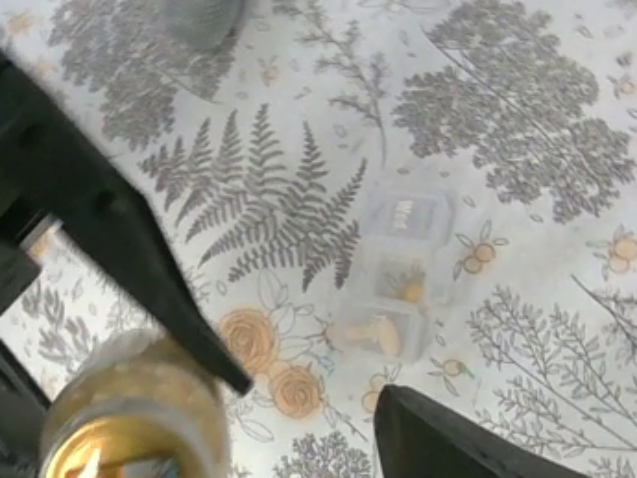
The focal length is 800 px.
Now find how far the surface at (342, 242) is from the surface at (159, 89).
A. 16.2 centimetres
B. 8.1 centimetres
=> A
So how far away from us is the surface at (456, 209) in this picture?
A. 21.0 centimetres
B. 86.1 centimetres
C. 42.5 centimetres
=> C
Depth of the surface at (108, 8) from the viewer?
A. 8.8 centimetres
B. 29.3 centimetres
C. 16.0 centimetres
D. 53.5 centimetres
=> D
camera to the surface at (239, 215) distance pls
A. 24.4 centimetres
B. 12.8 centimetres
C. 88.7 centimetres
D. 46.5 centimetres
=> D
